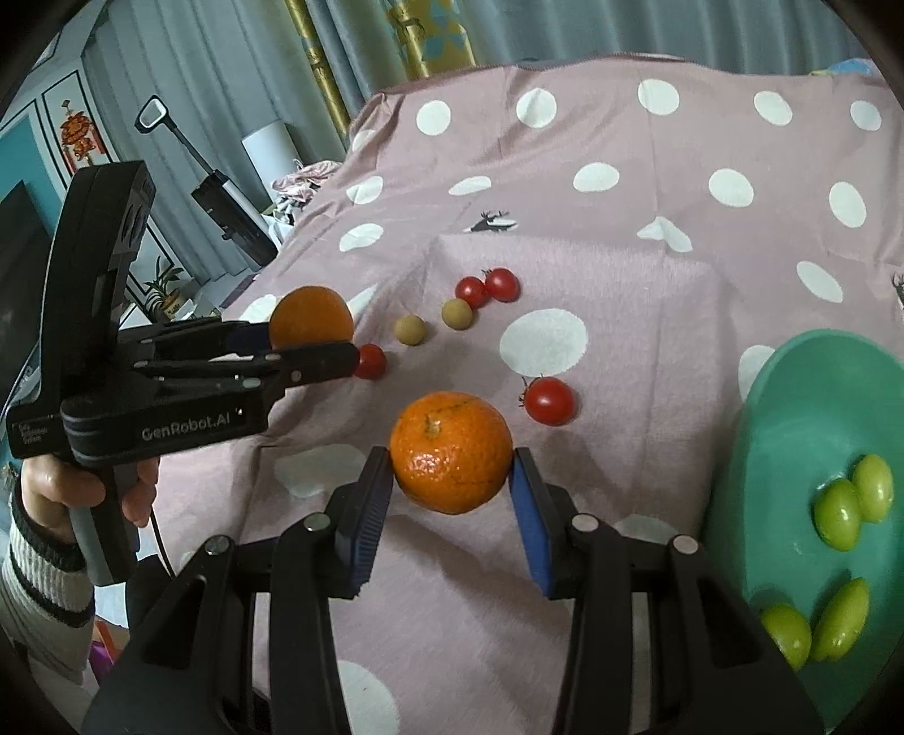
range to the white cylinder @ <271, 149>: 87 centimeters
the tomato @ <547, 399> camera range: 20 centimeters
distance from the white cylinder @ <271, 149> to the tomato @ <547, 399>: 120 centimeters
